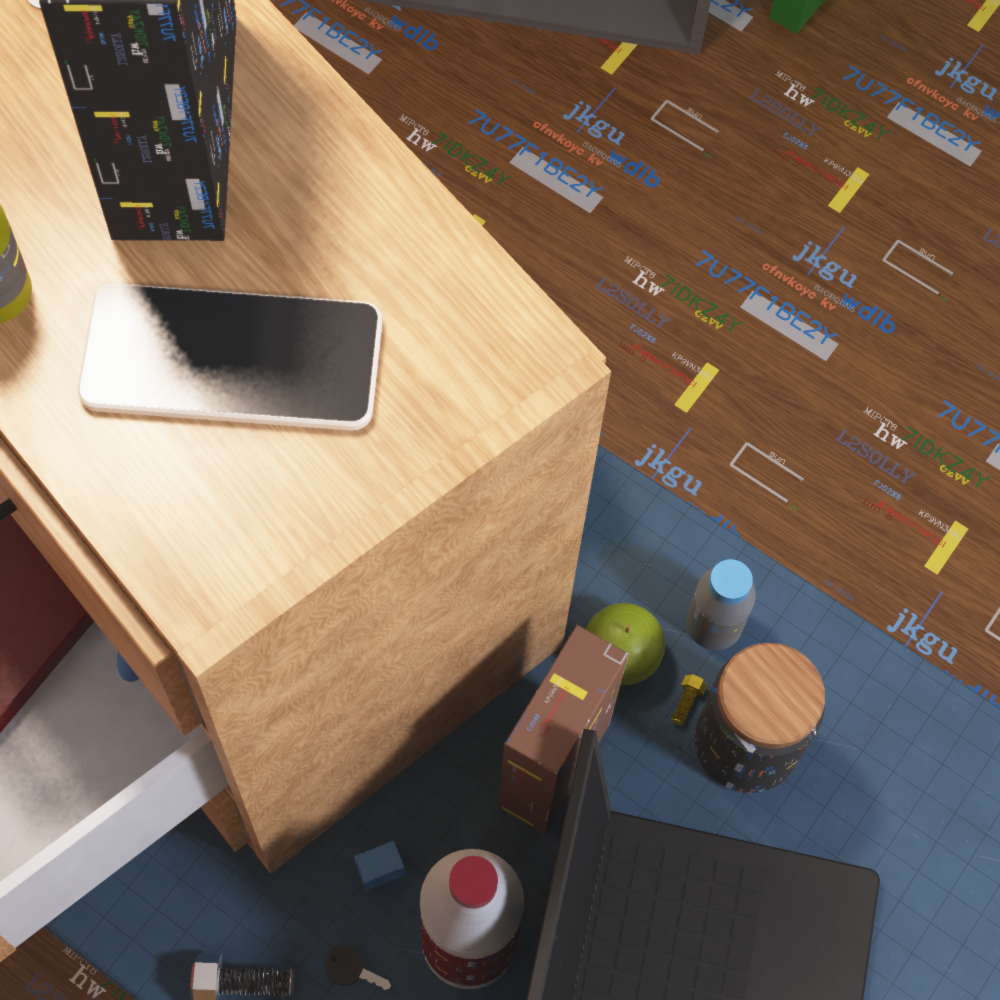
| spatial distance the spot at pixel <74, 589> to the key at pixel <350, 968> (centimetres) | 40 |
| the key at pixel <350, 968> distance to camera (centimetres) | 133 |
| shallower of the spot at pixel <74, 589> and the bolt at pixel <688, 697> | spot at pixel <74, 589> |
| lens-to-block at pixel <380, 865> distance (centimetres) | 134 |
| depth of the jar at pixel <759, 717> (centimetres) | 129 |
